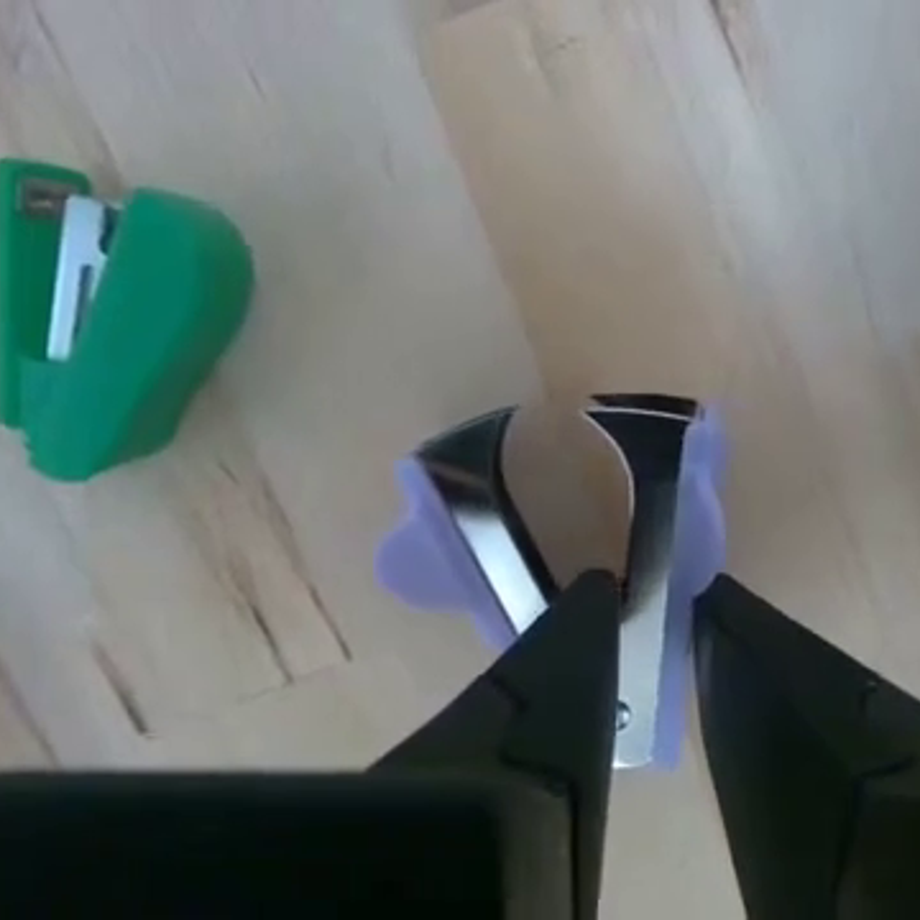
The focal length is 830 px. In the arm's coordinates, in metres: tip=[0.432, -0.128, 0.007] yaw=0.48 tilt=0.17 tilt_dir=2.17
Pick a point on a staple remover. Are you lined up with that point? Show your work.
Staple remover: at (650, 525)
Going straight down, the gripper lands at: (659, 603)
Gap right in the image: about 0.000 m
Gap up in the image: about 0.010 m
Image right, in the arm's axes = (cos(yaw), sin(yaw)) = (cos(0.48), sin(0.48)) = (0.887, 0.462)
Image up, in the arm's axes = (-sin(yaw), cos(yaw)) = (-0.462, 0.887)
Move = gap right * image right + gap up * image up = 0.000 * (0.887, 0.462) + 0.010 * (-0.462, 0.887) = (-0.005, 0.009) m
Target = tip + move = (0.432, -0.128) + (-0.005, 0.009) = (0.427, -0.119) m
Length of the move = sqrt((-0.005)^2 + 0.009^2) = 0.010 m
Lined up (within 0.02 m)? 0.010 < 0.02, so yes
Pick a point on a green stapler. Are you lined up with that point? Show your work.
Green stapler: at (116, 313)
Going straight down, the gripper lands at: (659, 603)
Gap right in the image: about -0.067 m
Gap up in the image: about 0.037 m
Image right, in the arm's axes = (cos(yaw), sin(yaw)) = (cos(0.48), sin(0.48)) = (0.887, 0.462)
Image up, in the arm's axes = (-sin(yaw), cos(yaw)) = (-0.462, 0.887)
Move = gap right * image right + gap up * image up = -0.067 * (0.887, 0.462) + 0.037 * (-0.462, 0.887) = (-0.077, 0.002) m
Target = tip + move = (0.432, -0.128) + (-0.077, 0.002) = (0.355, -0.126) m
Length of the move = sqrt((-0.077)^2 + 0.002^2) = 0.077 m
Lined up (within 0.02 m)? 0.077 >= 0.02, so no
